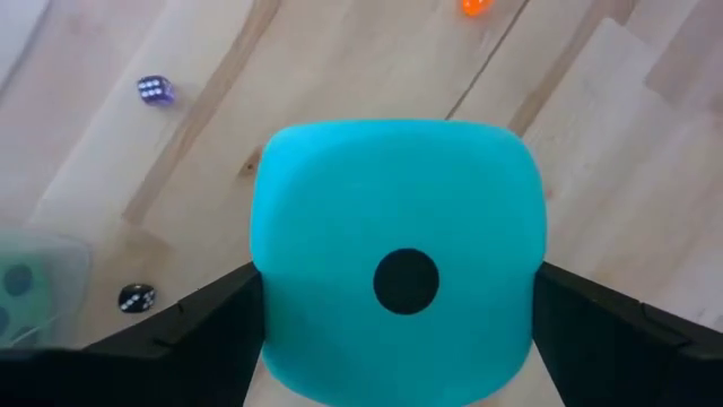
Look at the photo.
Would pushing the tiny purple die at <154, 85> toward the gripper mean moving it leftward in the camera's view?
No.
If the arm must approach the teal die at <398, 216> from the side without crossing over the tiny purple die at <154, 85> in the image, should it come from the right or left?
Right.
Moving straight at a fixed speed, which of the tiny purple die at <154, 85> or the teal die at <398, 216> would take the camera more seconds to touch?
The tiny purple die.
